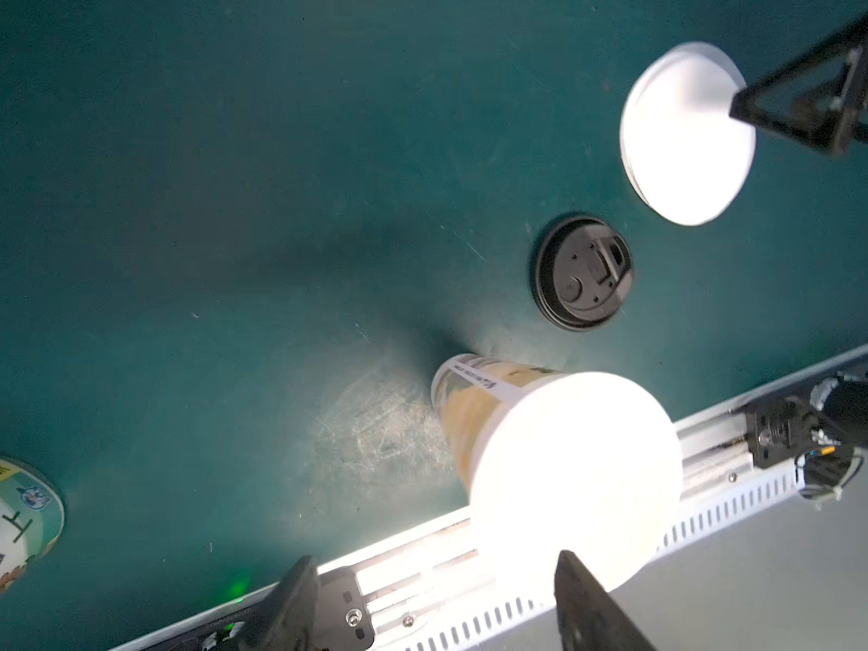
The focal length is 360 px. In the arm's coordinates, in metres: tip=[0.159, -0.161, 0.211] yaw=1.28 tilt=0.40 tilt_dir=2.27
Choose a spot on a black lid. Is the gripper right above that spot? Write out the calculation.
Black lid: pixel (582, 265)
Where the gripper would land: (381, 375)
Gap right in the image ≈ 0.165 m
Gap up in the image ≈ 0.082 m
Image right, in the arm's axes = (cos(yaw), sin(yaw)) = (cos(1.28), sin(1.28)) = (0.287, 0.958)
Image up, in the arm's axes = (-sin(yaw), cos(yaw)) = (-0.958, 0.287)
Move = gap right * image right + gap up * image up = 0.165 * (0.287, 0.958) + 0.082 * (-0.958, 0.287) = (-0.031, 0.182) m
New position = tip + move = (0.159, -0.161) + (-0.031, 0.182) = (0.128, 0.021) m
Length of the move = sqrt((-0.031)^2 + 0.182^2) = 0.185 m
Lined up (within 0.02 m)? 0.185 >= 0.02, so no
